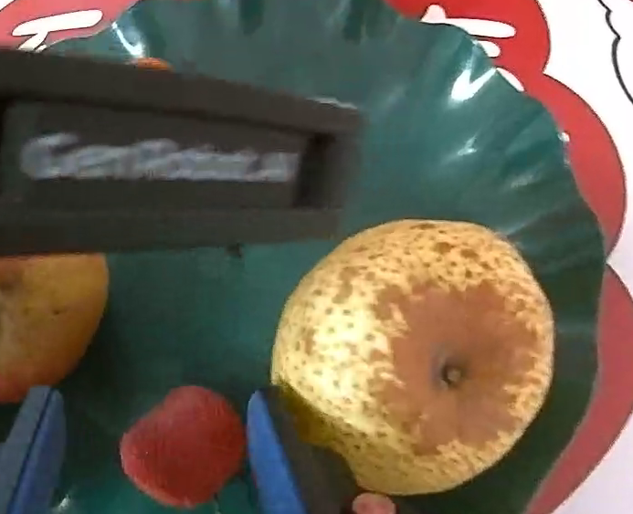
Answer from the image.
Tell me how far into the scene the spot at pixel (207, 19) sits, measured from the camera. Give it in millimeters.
217 millimeters or so.

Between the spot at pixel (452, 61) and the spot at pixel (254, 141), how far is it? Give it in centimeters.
I'd say 15.8 centimeters.

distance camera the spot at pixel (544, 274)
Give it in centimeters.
16.3 centimeters or so.

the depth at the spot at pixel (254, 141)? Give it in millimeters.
I'd say 66 millimeters.

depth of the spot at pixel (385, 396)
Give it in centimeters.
Approximately 11.0 centimeters.

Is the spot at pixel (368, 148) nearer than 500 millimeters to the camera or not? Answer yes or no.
yes

